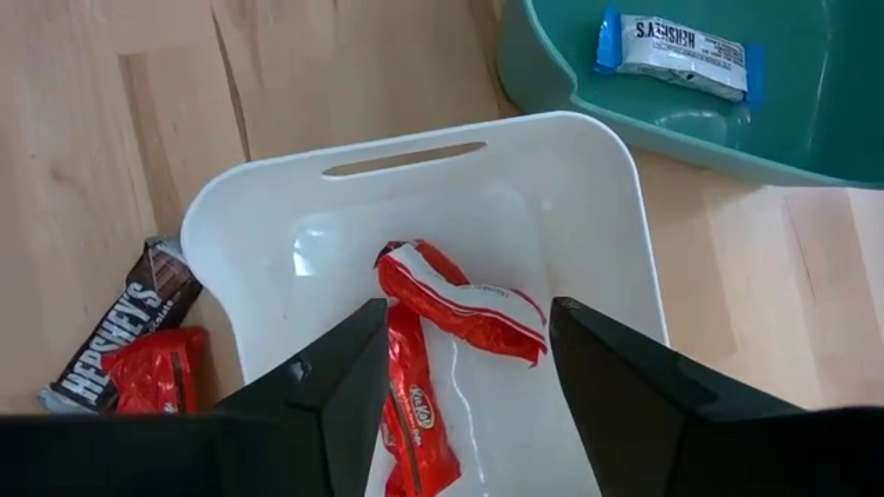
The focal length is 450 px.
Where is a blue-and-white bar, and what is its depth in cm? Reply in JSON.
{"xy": [677, 54], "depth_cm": 20.8}
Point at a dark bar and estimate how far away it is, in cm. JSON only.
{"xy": [126, 332], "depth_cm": 18.4}
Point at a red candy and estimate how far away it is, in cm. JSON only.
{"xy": [154, 376], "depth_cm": 17.6}
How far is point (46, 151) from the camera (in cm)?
19.1
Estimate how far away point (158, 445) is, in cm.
3.5
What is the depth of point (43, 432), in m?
0.03
